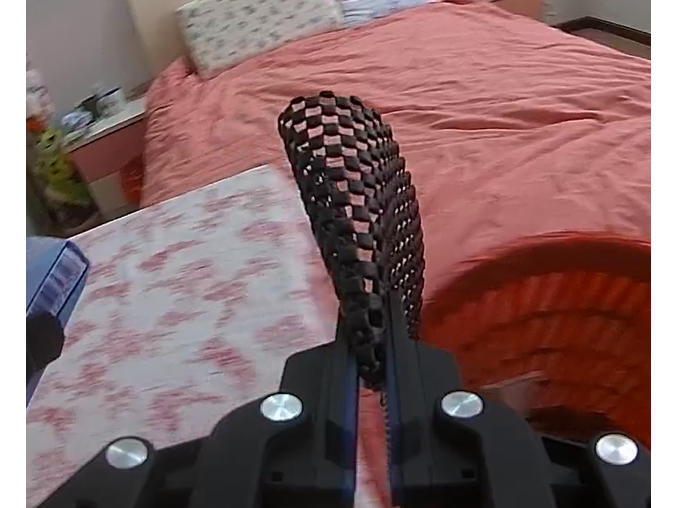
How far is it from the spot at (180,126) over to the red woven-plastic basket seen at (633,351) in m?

~1.49m.

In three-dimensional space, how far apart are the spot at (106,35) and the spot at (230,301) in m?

~2.20m.

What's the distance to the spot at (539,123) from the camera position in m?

~1.04m.

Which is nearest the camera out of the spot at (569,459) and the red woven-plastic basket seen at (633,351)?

The spot at (569,459).

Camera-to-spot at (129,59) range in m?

~2.14m.

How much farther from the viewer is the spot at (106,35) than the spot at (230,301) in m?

~1.63m.

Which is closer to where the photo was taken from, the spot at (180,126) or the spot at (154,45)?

The spot at (180,126).

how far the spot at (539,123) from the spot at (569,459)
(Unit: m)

~1.10m.

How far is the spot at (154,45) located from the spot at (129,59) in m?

~0.19m.

